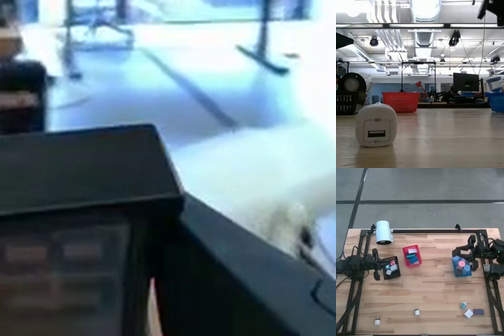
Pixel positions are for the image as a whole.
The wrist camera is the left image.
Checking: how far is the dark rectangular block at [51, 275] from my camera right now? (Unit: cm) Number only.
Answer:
10.1
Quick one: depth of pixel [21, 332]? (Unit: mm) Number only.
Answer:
108
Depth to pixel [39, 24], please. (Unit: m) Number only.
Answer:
4.226
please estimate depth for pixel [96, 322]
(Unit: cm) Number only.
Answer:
11.0
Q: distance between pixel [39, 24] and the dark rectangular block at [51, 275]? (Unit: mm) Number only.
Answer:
4297
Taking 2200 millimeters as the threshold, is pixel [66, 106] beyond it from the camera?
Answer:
Yes
